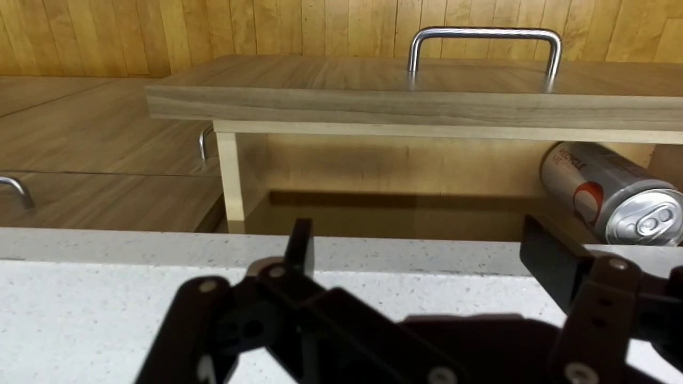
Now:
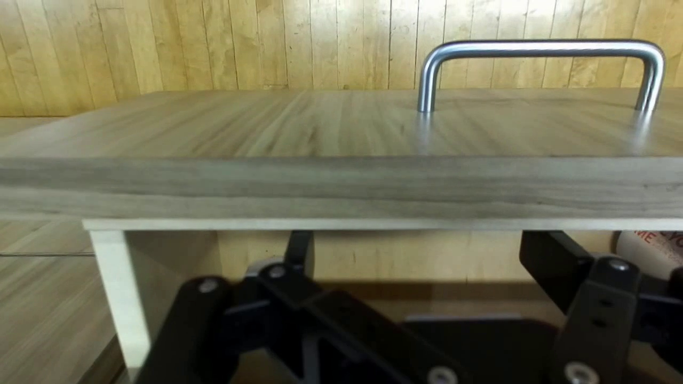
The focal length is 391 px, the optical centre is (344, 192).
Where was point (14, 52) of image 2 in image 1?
[55, 16]
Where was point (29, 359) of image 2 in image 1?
[155, 226]
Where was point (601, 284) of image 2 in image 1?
on the gripper
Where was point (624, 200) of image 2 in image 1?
[507, 116]
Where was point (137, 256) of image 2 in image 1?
[239, 151]
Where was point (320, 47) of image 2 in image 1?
[333, 20]
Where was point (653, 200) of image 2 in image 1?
[522, 117]
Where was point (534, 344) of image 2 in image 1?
on the gripper
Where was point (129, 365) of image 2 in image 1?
[229, 217]
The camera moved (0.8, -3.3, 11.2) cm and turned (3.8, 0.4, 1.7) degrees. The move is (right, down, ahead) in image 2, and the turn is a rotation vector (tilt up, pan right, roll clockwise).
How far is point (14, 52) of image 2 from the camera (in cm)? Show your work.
In image 1: (55, 16)
Lens distortion: small
With the camera's turn undone = (55, 16) rotated by (-3.8, -0.4, -1.7) degrees = (54, 54)
Parallax in x = 54 - 14 = 40 px
Pixels from centre = 54 - 344 = -290 px
Depth = (focal length * move right - pixels from centre * move ahead) / parallax = (391 * 0.8 - (-290) * 11.2) / 40 = (312.8 - (-3248)) / 40 = 3560.8 / 40 = 89.0 cm
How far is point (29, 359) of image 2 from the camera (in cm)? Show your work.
In image 1: (155, 226)
Lens distortion: small
With the camera's turn undone = (155, 226) rotated by (-3.8, -0.4, -1.7) degrees = (151, 258)
Parallax in x = 151 - 29 = 122 px
Pixels from centre = 151 - 344 = -193 px
Depth = (focal length * move right - pixels from centre * move ahead) / parallax = (391 * 0.8 - (-193) * 11.2) / 122 = (312.8 - (-2161.6)) / 122 = 2474.4 / 122 = 20.3 cm
